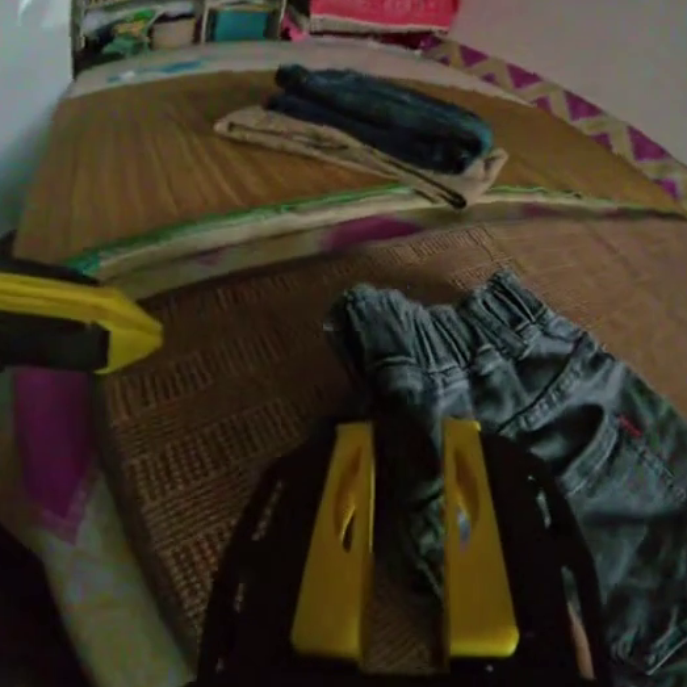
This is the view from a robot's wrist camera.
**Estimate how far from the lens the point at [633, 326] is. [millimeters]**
Approximately 493 millimeters.

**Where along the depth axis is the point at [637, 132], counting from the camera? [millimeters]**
1290 millimeters, roughly.

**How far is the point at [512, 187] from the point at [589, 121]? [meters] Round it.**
About 1.38 meters.

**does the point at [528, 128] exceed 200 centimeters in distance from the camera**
No

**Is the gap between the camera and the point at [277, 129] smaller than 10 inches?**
No

